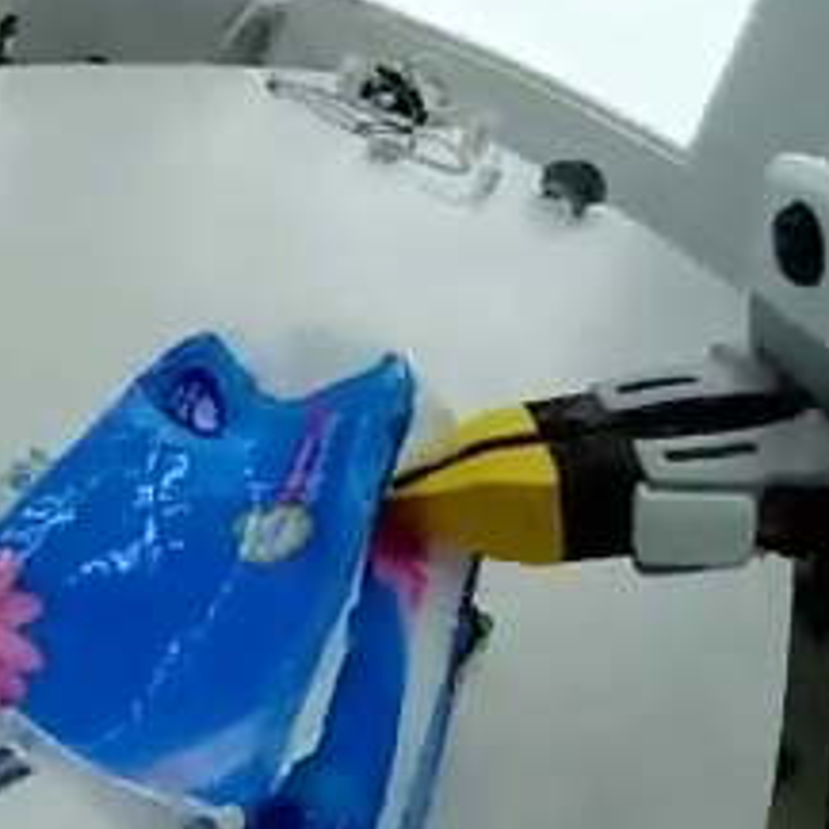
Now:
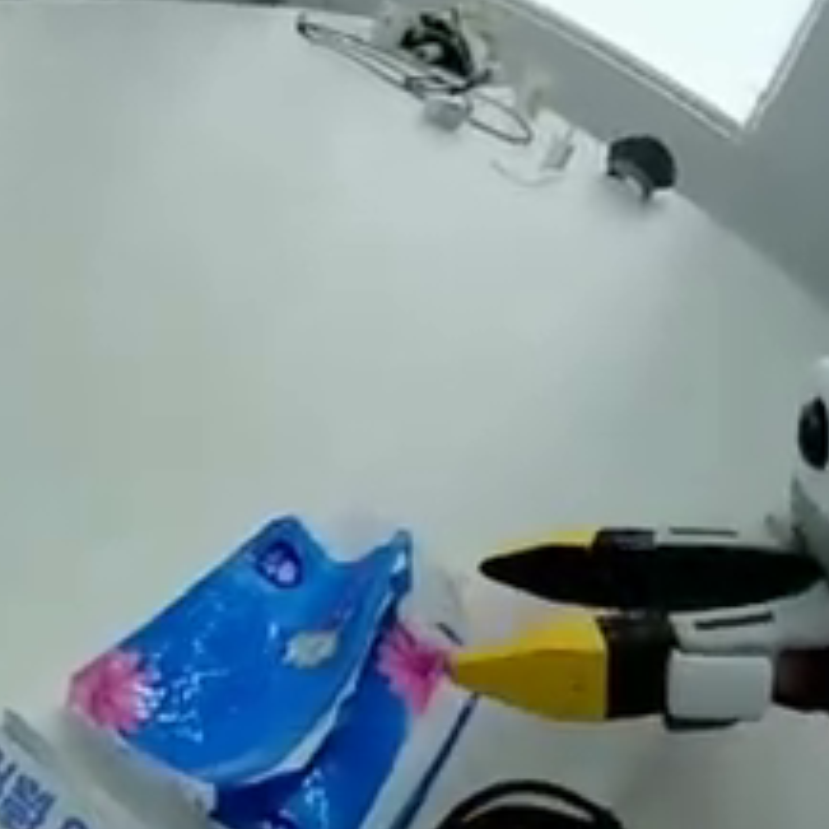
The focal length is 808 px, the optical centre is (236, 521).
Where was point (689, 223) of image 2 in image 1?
[621, 233]
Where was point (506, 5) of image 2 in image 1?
[465, 54]
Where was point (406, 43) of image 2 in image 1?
[365, 93]
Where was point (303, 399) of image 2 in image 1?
[233, 328]
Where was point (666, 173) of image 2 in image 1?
[597, 191]
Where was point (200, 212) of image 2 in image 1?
[170, 221]
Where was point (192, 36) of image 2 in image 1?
[174, 96]
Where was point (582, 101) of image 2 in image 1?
[528, 134]
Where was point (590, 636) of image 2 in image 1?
moved
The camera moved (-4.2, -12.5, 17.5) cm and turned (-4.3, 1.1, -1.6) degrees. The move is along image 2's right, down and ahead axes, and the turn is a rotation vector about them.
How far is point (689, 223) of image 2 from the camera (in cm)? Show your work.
Match in image 1: (621, 233)
Lens distortion: too large to triangulate
Depth ~ 112.0 cm
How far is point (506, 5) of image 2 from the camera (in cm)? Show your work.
Match in image 1: (465, 54)
Lens distortion: too large to triangulate
Depth ~ 167.2 cm
